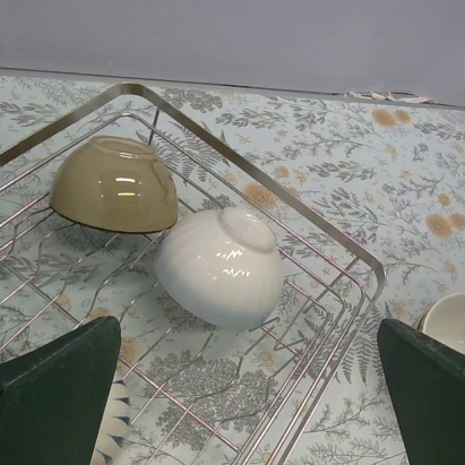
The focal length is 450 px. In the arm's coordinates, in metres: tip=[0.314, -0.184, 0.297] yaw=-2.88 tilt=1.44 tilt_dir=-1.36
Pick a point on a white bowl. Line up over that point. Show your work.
White bowl: pixel (217, 259)
Where the gripper would land: (147, 459)
Error right in the image ≈ 0.024 m
Error up in the image ≈ 0.130 m
Image right, in the arm's axes = (cos(yaw), sin(yaw)) = (cos(-2.88), sin(-2.88)) = (-0.966, -0.259)
Image up, in the arm's axes = (-sin(yaw), cos(yaw)) = (0.259, -0.966)
Move = error right × image right + error up × image up = 0.024 × (-0.966, -0.259) + 0.130 × (0.259, -0.966) = (0.010, -0.132) m
New position = tip + move = (0.314, -0.184) + (0.010, -0.132) = (0.324, -0.316) m
Distance to move = √(0.010² + (-0.132)²) = 0.132 m
Lined up already (within 0.02 m)? 0.132 ≥ 0.02, so no
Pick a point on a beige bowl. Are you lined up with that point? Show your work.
Beige bowl: pixel (114, 186)
Where the gripper would land: (147, 459)
Error right in the image ≈ -0.064 m
Error up in the image ≈ 0.184 m
Image right, in the arm's axes = (cos(yaw), sin(yaw)) = (cos(-2.88), sin(-2.88)) = (-0.966, -0.259)
Image up, in the arm's axes = (-sin(yaw), cos(yaw)) = (0.259, -0.966)
Move = error right × image right + error up × image up = -0.064 × (-0.966, -0.259) + 0.184 × (0.259, -0.966) = (0.109, -0.161) m
New position = tip + move = (0.314, -0.184) + (0.109, -0.161) = (0.423, -0.345) m
Distance to move = √(0.109² + (-0.161)²) = 0.194 m
Lined up (within 0.02 m)? 0.194 ≥ 0.02, so no
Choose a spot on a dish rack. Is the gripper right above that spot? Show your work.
Dish rack: pixel (224, 401)
Where the gripper would land: (147, 459)
Error right in the image ≈ 0.064 m
Error up in the image ≈ 0.054 m
Image right, in the arm's axes = (cos(yaw), sin(yaw)) = (cos(-2.88), sin(-2.88)) = (-0.966, -0.259)
Image up, in the arm's axes = (-sin(yaw), cos(yaw)) = (0.259, -0.966)
Move = error right × image right + error up × image up = 0.064 × (-0.966, -0.259) + 0.054 × (0.259, -0.966) = (-0.048, -0.069) m
New position = tip + move = (0.314, -0.184) + (-0.048, -0.069) = (0.266, -0.253) m
Distance to move = √((-0.048)² + (-0.069)²) = 0.084 m
Lined up (within 0.02 m)? 0.084 ≥ 0.02, so no
